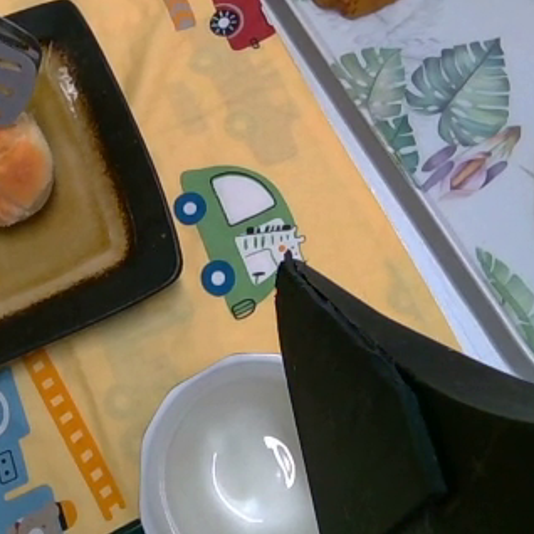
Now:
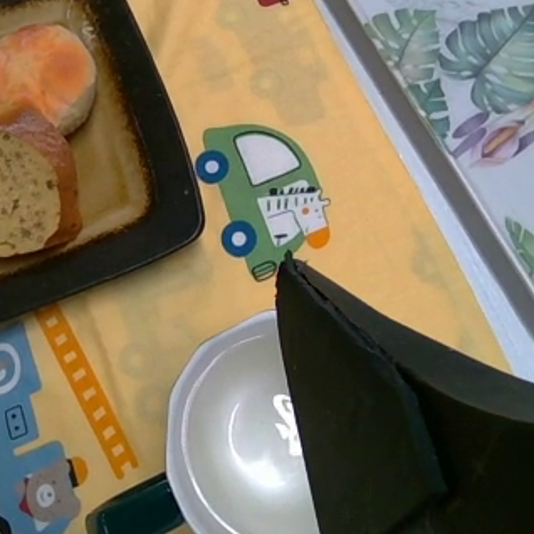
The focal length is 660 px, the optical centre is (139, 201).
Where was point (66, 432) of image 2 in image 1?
[54, 475]
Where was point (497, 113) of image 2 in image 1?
[464, 146]
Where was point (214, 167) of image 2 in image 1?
[192, 208]
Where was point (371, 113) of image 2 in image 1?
[343, 150]
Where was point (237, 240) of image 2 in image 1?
[216, 280]
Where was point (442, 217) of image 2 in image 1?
[415, 250]
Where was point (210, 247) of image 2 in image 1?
[190, 287]
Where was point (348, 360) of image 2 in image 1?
on the gripper
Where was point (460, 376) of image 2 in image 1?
on the gripper
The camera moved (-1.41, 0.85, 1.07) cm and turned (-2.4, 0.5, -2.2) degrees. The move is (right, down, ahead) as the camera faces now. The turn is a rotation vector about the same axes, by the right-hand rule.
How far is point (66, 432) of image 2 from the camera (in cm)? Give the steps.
Match in image 1: (54, 475)
Lens distortion: small
Without the rotation = (54, 475) rotated by (2.4, -0.5, 2.2) degrees = (40, 440)
Parallax in x = 40 − 66 = -26 px
Pixels from centre = 40 − 139 = -99 px
Depth = (focal length × move right − pixels from centre × move ahead) / parallax = (660 × (-1.41) − (-99) × 1.07) / (-26) = (-930.6 − (-105.93)) / (-26) = -824.67 / (-26) = 31.7 cm
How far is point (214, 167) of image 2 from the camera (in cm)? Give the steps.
Match in image 1: (192, 208)
Lens distortion: small
Without the rotation = (192, 208) rotated by (2.4, -0.5, 2.2) degrees = (186, 182)
Parallax in x = 186 − 214 = -28 px
Pixels from centre = 186 − 139 = 47 px
Depth = (focal length × move right − pixels from centre × move ahead) / parallax = (660 × (-1.41) − 47 × 1.07) / (-28) = (-930.6 − 50.29) / (-28) = -980.89 / (-28) = 35.0 cm
